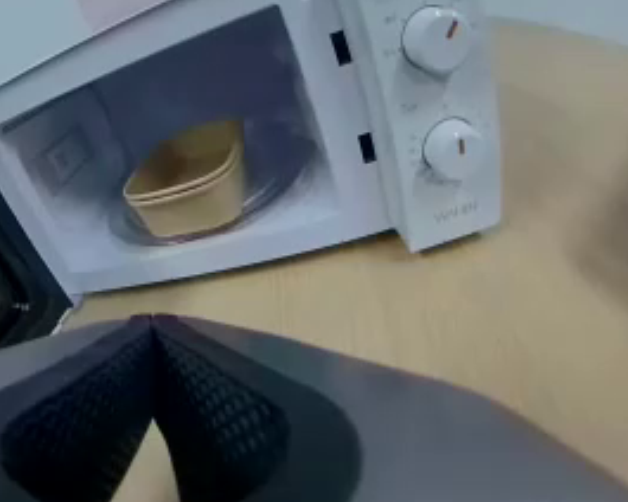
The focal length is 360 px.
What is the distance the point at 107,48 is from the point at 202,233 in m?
0.199

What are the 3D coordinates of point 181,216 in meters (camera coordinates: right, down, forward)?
(-0.124, -0.030, 0.330)

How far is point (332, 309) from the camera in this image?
32.6cm

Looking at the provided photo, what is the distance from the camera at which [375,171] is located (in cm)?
31.4

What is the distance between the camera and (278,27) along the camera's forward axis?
234mm

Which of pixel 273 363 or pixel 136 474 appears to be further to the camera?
pixel 136 474

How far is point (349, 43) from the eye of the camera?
242 millimetres

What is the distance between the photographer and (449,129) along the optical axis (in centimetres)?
25.7

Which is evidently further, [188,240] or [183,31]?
[188,240]

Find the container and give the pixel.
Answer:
(186, 181)

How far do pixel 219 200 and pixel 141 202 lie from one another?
0.077 metres

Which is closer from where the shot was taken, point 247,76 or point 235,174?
point 235,174

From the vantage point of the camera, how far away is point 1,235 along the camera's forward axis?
25.3 cm

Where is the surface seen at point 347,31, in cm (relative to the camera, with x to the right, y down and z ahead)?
(3.4, -15.0, 23.7)

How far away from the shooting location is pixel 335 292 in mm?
339

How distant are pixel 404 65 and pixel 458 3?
5.3cm

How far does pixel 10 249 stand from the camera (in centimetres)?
26.4

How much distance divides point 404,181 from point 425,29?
11.1cm
